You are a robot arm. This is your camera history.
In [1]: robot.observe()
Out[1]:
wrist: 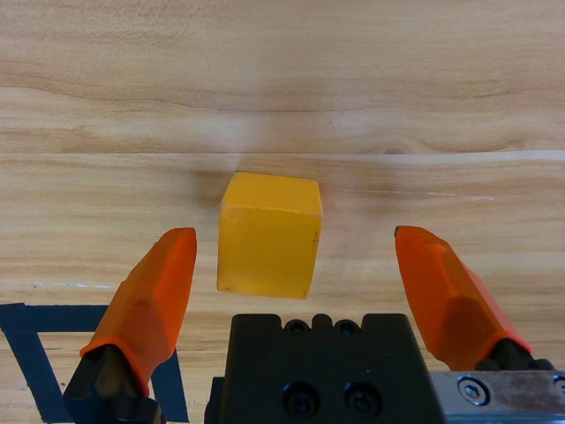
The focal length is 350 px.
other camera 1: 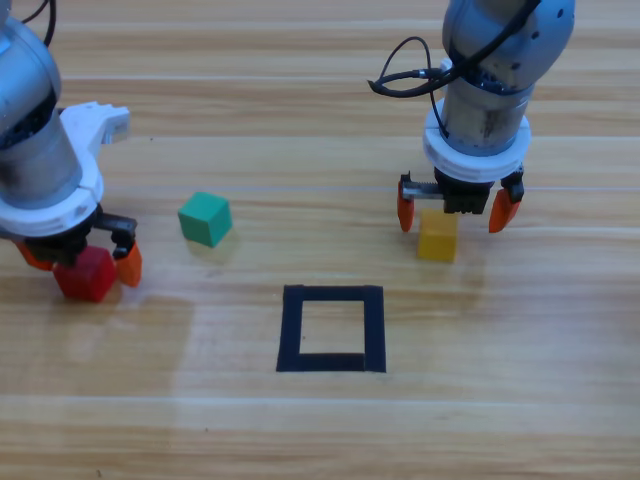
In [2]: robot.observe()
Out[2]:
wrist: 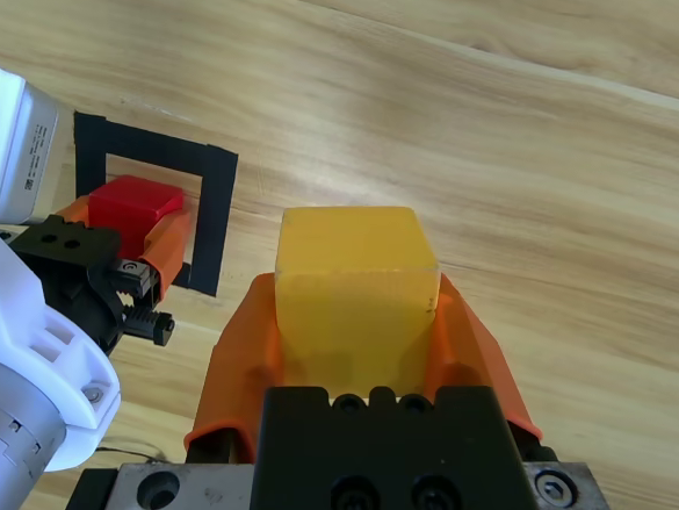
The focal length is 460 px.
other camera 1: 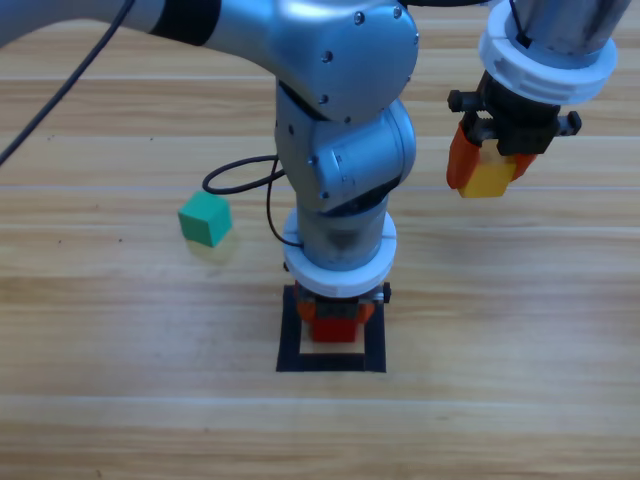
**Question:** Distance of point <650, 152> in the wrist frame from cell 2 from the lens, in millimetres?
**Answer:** 251

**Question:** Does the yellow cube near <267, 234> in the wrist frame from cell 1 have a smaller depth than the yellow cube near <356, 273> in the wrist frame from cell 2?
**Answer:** no

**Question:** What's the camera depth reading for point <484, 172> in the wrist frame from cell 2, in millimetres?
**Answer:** 263

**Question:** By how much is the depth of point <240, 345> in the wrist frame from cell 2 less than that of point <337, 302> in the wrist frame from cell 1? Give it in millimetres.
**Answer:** 86

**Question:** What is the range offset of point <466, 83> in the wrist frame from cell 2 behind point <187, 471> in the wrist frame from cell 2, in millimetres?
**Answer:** 168

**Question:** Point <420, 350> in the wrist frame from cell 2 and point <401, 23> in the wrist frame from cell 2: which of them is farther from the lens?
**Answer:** point <401, 23> in the wrist frame from cell 2

